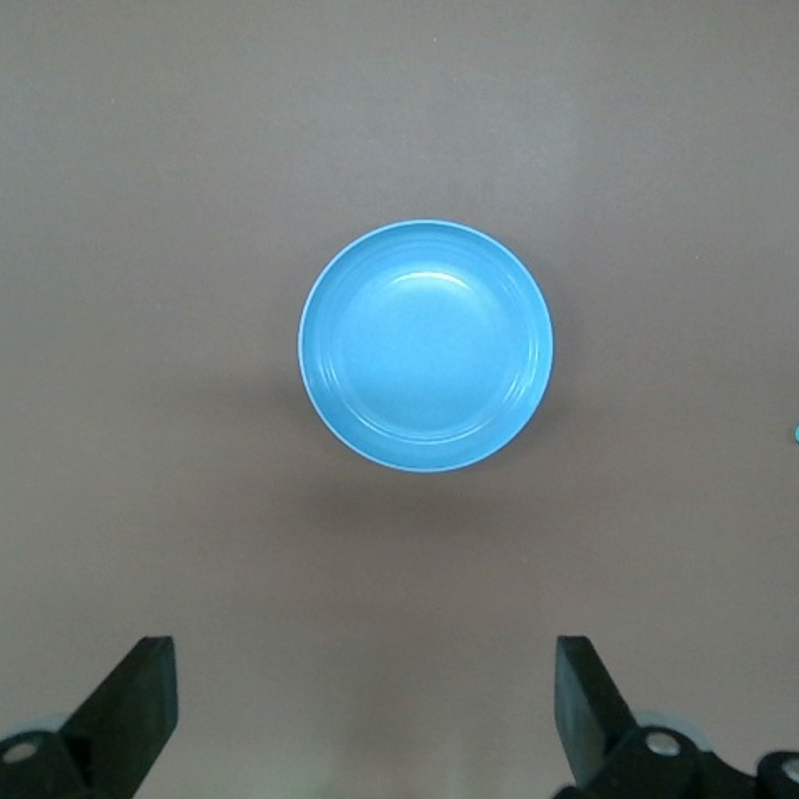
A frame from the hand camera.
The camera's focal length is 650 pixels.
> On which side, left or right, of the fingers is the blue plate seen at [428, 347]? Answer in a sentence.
To line up with the blue plate seen at [428, 347], the gripper must shift right.
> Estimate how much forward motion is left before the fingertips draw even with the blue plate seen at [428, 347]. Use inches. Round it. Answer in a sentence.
The approach depth from the fingertips to the blue plate seen at [428, 347] is about 14 in.
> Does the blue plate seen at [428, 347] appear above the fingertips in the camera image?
Yes.
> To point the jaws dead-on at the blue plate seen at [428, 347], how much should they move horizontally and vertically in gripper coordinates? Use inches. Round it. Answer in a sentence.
To center the blue plate seen at [428, 347] on the tool axis, the gripper moves 1 in to the right and 3 in up.
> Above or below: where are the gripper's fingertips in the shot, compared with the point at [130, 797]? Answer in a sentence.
The gripper's fingertips appear above the point at [130, 797] in the shot.
